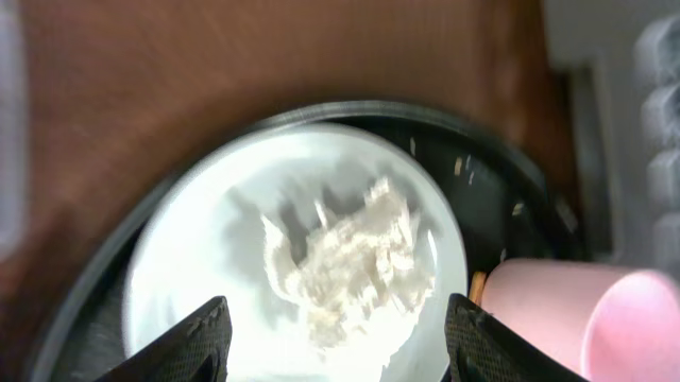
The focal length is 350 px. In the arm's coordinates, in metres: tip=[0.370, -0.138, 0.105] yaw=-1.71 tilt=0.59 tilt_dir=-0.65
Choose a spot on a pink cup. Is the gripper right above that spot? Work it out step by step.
Pink cup: pixel (593, 312)
Going straight down, the gripper lands at: (279, 260)
Error right in the image ≈ 0.137 m
Error up in the image ≈ -0.019 m
Image right, in the arm's axes = (cos(yaw), sin(yaw)) = (cos(-1.71), sin(-1.71)) = (-0.139, -0.990)
Image up, in the arm's axes = (-sin(yaw), cos(yaw)) = (0.990, -0.139)
Move = error right · image right + error up · image up = 0.137 · (-0.139, -0.990) + (-0.019) · (0.990, -0.139) = (-0.038, -0.133) m
Goal = tip + move = (0.370, -0.138) + (-0.038, -0.133) = (0.332, -0.271) m
Distance to move = √((-0.038)² + (-0.133)²) = 0.138 m
Lined up (within 0.02 m)? 0.138 ≥ 0.02, so no
